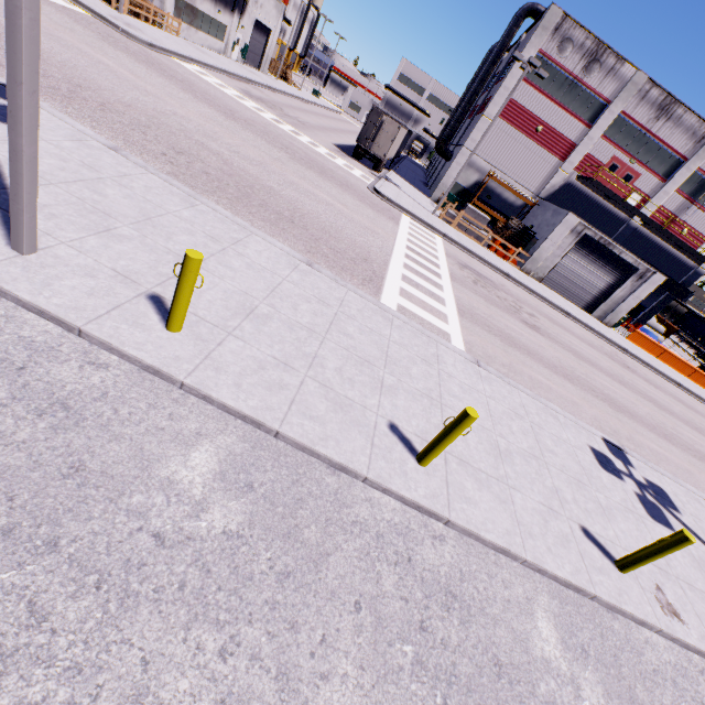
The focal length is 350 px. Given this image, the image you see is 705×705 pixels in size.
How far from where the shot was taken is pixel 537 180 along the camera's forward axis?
30812 mm

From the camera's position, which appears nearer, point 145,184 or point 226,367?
point 226,367

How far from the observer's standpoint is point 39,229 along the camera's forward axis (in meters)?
4.96

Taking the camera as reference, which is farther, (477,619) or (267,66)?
(267,66)

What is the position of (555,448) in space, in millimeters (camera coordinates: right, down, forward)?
(4529, 2148, 7855)

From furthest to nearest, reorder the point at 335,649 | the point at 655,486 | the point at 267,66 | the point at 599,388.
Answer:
the point at 267,66, the point at 599,388, the point at 655,486, the point at 335,649

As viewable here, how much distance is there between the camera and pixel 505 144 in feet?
98.1

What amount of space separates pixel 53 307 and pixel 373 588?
4819 millimetres

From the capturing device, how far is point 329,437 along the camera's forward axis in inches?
188

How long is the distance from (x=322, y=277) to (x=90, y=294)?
4.84 meters

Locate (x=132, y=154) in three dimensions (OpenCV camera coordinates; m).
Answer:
(-5.56, -5.00, 8.91)

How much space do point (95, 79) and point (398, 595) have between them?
1681cm

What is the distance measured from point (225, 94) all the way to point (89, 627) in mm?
27187

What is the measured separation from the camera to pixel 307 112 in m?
38.9

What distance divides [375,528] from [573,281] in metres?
29.5

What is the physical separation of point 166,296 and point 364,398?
133 inches

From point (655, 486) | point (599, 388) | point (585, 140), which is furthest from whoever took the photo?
point (585, 140)

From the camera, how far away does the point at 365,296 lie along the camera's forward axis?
8.79 m

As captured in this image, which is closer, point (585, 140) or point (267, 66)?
point (585, 140)

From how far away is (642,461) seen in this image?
9.90m

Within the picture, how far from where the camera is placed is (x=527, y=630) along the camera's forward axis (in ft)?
14.0

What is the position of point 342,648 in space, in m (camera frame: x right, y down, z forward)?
(-0.09, 2.67, 3.18)

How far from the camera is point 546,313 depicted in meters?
21.0
